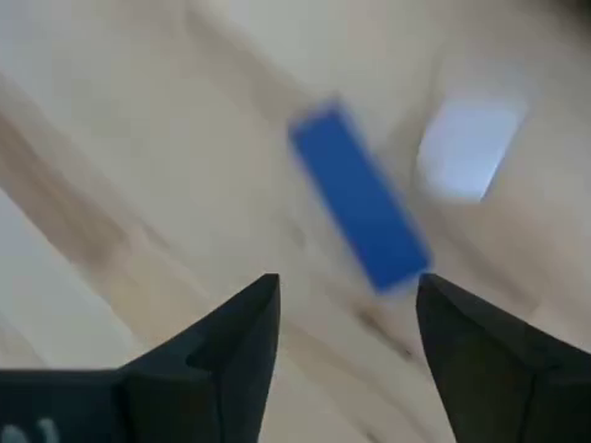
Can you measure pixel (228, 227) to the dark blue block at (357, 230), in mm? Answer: 55 millimeters
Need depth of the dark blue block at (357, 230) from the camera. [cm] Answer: 15.4 centimeters
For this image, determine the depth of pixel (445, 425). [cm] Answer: 15.2 centimeters
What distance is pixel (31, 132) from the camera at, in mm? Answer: 191 millimeters
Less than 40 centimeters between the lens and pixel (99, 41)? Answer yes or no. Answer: yes
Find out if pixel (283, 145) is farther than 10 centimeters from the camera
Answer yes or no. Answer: yes
